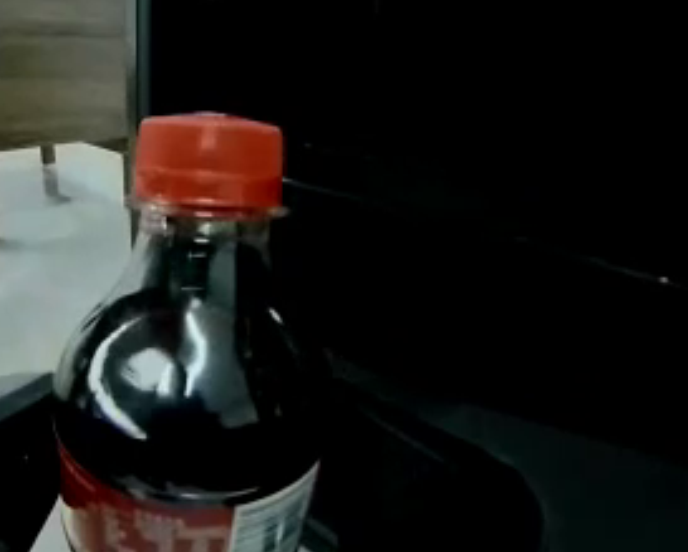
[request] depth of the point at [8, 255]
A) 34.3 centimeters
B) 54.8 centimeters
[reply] B) 54.8 centimeters
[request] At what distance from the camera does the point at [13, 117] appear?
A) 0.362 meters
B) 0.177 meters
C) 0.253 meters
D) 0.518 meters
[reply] D) 0.518 meters
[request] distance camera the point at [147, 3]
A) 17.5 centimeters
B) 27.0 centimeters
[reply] A) 17.5 centimeters
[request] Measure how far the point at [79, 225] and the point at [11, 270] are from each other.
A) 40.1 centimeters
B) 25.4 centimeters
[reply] B) 25.4 centimeters
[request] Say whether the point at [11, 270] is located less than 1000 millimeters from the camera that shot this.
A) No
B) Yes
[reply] B) Yes
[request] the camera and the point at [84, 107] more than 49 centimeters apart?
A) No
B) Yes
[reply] B) Yes
